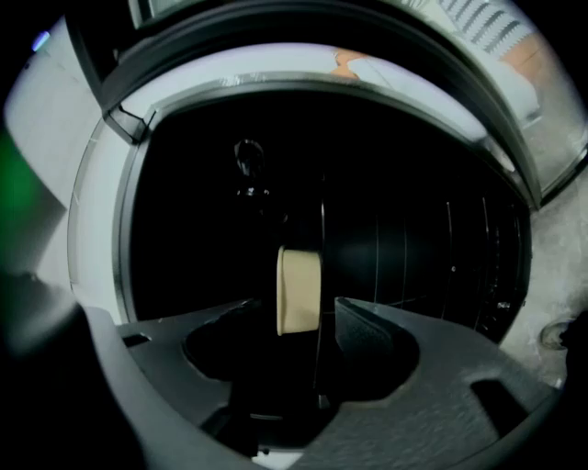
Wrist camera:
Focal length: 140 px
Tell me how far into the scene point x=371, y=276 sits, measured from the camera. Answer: About 12.9 inches.
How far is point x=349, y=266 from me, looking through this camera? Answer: About 12.9 inches.
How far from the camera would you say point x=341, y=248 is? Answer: About 12.9 inches.
